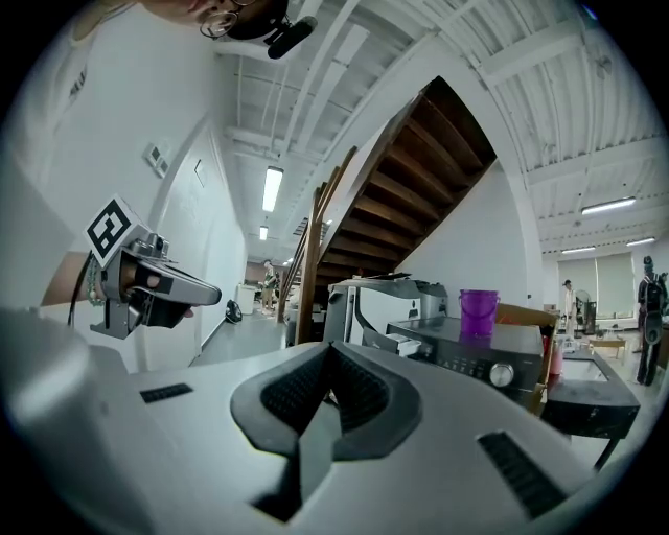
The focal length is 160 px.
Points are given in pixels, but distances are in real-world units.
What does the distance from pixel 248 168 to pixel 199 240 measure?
134.1cm

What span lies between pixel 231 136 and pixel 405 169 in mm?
1744

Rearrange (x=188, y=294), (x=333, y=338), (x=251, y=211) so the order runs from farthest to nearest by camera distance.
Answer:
(x=251, y=211) → (x=333, y=338) → (x=188, y=294)

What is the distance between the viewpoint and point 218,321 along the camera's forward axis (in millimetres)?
2342

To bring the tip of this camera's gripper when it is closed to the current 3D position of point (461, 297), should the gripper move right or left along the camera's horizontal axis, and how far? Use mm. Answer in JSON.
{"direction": "right", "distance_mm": 548}

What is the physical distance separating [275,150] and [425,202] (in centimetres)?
185.1

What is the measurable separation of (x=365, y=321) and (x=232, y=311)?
323.1cm

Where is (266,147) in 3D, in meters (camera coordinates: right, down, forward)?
(-0.790, -1.343, 1.483)

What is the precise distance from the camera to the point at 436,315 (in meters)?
1.345

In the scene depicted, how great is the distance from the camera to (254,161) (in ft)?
5.932

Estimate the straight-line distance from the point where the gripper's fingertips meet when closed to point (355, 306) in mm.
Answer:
995

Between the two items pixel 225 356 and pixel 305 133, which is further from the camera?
pixel 225 356

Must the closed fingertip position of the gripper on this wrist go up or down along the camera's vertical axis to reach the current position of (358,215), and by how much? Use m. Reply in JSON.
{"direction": "up", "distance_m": 0.593}

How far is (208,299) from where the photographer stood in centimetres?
16.6

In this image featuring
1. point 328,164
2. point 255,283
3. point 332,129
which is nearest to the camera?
point 332,129

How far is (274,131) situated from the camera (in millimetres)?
1221

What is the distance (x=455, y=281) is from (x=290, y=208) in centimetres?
302.7

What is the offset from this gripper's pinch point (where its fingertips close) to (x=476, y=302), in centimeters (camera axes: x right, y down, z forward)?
(54.9, 9.3, 37.1)

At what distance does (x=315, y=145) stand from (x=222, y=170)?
1117 millimetres

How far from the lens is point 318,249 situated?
2.009 metres

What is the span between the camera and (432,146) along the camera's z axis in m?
1.067

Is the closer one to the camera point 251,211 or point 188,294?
point 188,294

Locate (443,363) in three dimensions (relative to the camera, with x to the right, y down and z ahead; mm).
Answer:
(353, 320, 402)

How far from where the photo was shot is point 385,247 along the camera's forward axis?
2185mm

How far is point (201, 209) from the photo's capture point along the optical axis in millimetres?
1196

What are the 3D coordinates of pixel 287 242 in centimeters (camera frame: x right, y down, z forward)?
(-125.5, -58.2, 410.0)
